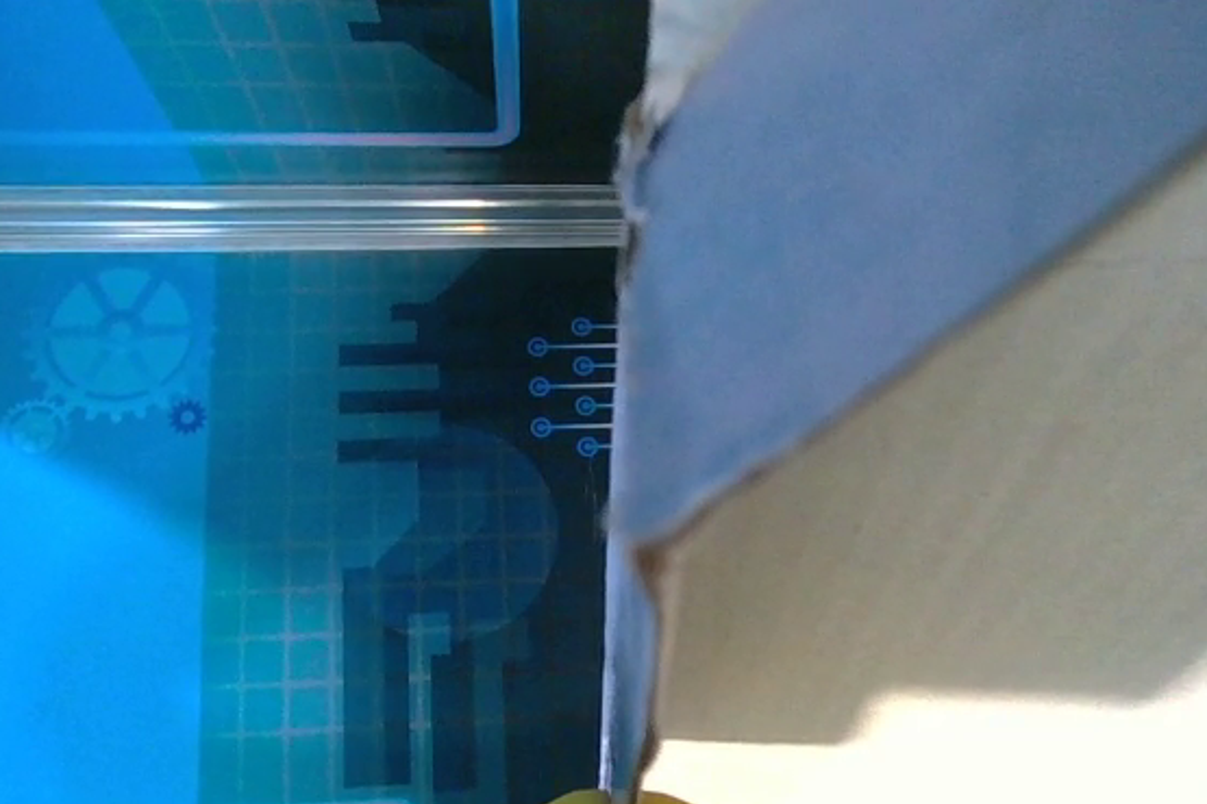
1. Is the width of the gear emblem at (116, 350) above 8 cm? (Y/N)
Y
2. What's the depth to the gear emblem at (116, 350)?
71.4 cm
